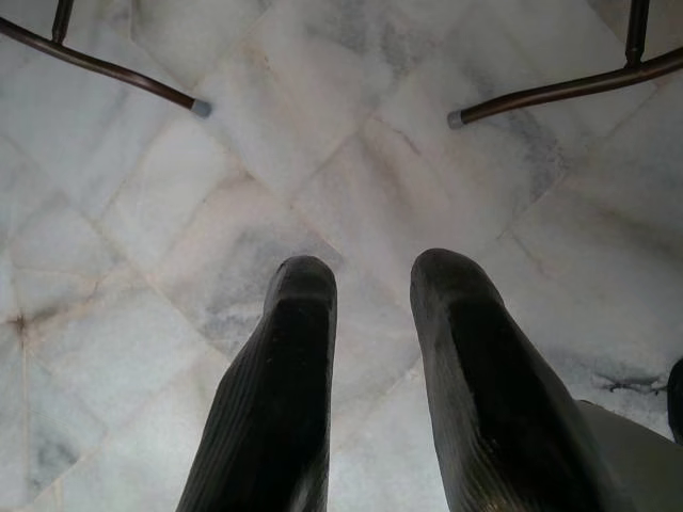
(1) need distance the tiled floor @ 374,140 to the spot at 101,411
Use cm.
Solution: approx. 64.5 centimeters
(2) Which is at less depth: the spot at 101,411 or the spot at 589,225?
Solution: the spot at 589,225
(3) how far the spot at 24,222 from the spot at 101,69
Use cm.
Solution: approx. 34.1 centimeters
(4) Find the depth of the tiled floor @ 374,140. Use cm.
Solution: approx. 69.9 centimeters
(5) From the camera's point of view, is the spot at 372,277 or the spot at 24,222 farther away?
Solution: the spot at 24,222
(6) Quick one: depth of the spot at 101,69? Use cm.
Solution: approx. 68.5 centimeters
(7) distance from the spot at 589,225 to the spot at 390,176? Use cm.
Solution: approx. 30.4 centimeters
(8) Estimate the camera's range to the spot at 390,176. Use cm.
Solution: approx. 68.8 centimeters
